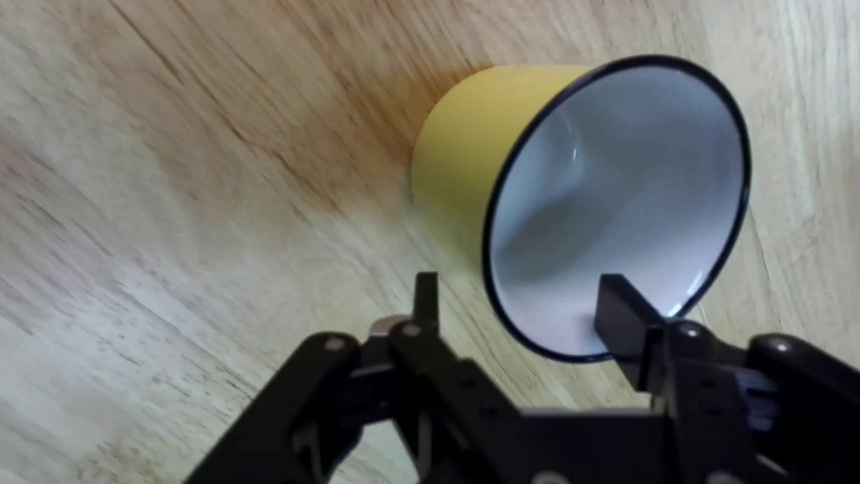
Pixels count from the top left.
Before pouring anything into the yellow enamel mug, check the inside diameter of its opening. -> 9.3 centimeters
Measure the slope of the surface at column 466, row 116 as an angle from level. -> 90°
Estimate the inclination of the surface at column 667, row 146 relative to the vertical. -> 15°
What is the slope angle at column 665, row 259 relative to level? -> 69°
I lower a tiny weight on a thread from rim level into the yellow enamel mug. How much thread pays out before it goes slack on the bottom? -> 7.2 centimeters
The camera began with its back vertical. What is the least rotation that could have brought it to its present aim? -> 60°
